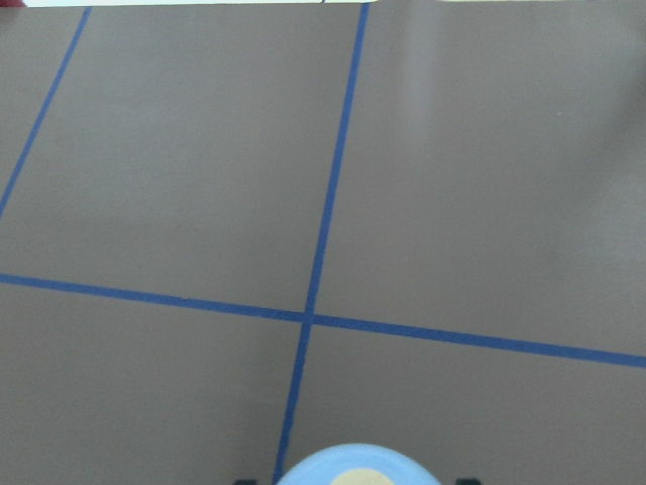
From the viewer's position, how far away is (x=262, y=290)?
0.479 metres

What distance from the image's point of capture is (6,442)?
469 mm

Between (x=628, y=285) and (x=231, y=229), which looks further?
(x=231, y=229)

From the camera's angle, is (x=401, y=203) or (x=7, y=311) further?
(x=7, y=311)

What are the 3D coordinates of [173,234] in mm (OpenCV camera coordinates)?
(-166, -11, 518)

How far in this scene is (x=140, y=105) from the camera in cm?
58.8

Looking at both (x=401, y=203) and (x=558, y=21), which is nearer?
(x=401, y=203)

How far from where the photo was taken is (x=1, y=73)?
65.0cm

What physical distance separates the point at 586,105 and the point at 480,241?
7.54 inches

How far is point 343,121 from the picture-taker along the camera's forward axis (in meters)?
0.533

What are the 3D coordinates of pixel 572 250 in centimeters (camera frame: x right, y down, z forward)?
(23.7, 0.5, 44.5)

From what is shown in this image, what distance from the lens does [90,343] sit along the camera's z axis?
49.1cm

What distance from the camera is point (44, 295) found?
0.518m

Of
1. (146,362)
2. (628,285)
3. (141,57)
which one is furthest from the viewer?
(141,57)

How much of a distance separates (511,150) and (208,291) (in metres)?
0.349

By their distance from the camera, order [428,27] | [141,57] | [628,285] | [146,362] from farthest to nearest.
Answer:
[141,57] > [428,27] > [146,362] > [628,285]

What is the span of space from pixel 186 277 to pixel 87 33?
402mm

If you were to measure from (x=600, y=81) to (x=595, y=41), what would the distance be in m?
0.052

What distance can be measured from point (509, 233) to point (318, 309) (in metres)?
0.201

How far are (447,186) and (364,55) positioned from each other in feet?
0.649

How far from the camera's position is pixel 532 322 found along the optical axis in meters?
0.428

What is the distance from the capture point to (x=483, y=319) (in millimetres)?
435

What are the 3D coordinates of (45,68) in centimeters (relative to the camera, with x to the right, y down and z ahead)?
(-37.9, -24.1, 63.8)
